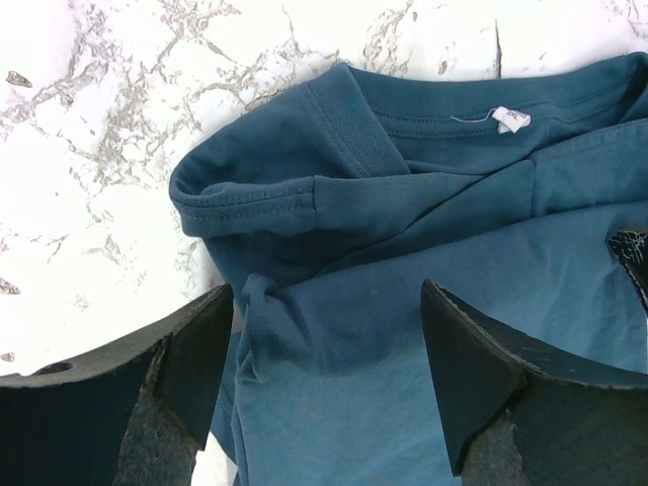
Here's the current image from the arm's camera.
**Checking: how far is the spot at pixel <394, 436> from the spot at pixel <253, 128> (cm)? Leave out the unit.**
15.7

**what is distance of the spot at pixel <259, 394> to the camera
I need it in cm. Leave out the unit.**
15.3

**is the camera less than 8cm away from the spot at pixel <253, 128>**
No

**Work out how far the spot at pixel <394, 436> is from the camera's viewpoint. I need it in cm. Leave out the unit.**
18.8

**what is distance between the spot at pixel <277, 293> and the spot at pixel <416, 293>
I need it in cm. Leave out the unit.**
5.8

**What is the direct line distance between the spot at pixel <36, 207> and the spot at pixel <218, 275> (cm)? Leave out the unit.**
8.4

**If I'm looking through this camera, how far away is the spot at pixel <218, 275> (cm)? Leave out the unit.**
19.5

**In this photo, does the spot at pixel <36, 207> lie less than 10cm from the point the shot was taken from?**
No

